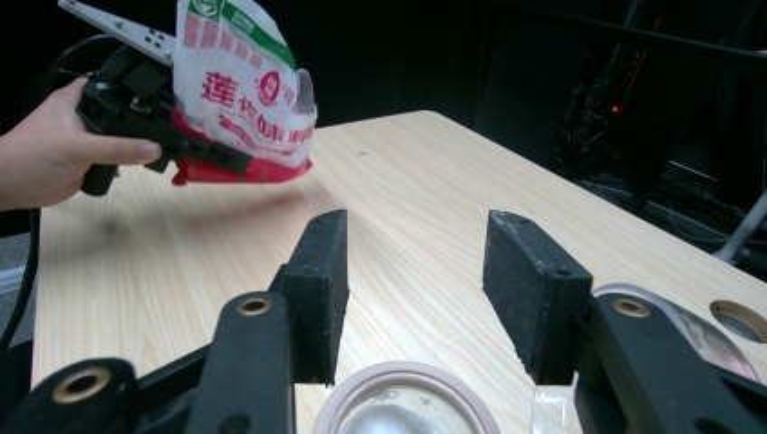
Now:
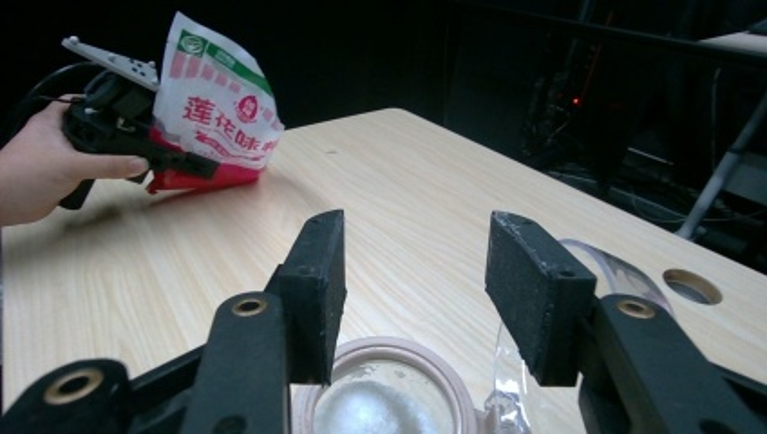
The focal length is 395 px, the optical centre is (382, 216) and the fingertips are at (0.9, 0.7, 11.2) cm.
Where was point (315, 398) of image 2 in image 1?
[337, 423]
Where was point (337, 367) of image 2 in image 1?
[361, 390]
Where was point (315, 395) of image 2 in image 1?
[338, 420]
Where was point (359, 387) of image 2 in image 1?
[382, 411]
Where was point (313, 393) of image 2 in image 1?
[336, 418]
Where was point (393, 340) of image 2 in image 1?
[420, 367]
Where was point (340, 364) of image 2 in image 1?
[365, 388]
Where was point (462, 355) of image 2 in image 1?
[488, 378]
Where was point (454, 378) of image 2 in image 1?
[478, 405]
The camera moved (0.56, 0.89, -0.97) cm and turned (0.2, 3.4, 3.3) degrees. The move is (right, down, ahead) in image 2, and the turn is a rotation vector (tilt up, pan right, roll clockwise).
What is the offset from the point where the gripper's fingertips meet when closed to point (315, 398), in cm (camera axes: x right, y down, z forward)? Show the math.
Match in image 1: (337, 423)
Lens distortion: small
Corrected for the turn = (337, 423) rotated by (-0.2, -3.4, -3.3) degrees = (325, 429)
Disparity in y = 429 − 398 = 31 px
Pixels from centre = 429 − 216 = 213 px
Depth = (focal length × move down − pixels from centre × move ahead) ÷ disparity = (395 × 0.89 − 213 × (-0.97)) ÷ 31 = (351.55 − (-206.61)) ÷ 31 = 558.16 ÷ 31 = 18.0 cm
Right of the camera = (x − centre x) × depth ÷ focal length = (315 − 382) × 18.0 ÷ 395 = -3.1 cm
Down from the camera = (y − centre y) × depth ÷ focal length = (398 − 216) × 18.0 ÷ 395 = 8.3 cm
Offset = (right, down, depth) − fingertips = (-3.1, 8.3, 18.0) − (0.9, 0.7, 11.2) = (-4.0, 7.6, 6.8) cm
Between the fingers? no
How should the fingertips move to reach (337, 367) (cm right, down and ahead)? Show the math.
Match in image 1: (361, 390)
Lens distortion: small
Corrected for the turn = (361, 390) rotated by (-0.2, -3.4, -3.3) degrees = (348, 394)
Disparity in y = 394 − 367 = 27 px
Pixels from centre = 394 − 216 = 178 px
Depth = (focal length × move down − pixels from centre × move ahead) ÷ disparity = (395 × 0.89 − 178 × (-0.97)) ÷ 27 = (351.55 − (-172.66)) ÷ 27 = 524.21 ÷ 27 = 19.4 cm
Right of the camera = (x − centre x) × depth ÷ focal length = (337 − 382) × 19.4 ÷ 395 = -2.2 cm
Down from the camera = (y − centre y) × depth ÷ focal length = (367 − 216) × 19.4 ÷ 395 = 7.4 cm
Offset = (right, down, depth) − fingertips = (-2.2, 7.4, 19.4) − (0.9, 0.7, 11.2) = (-3.1, 6.7, 8.2) cm
Between the fingers? no
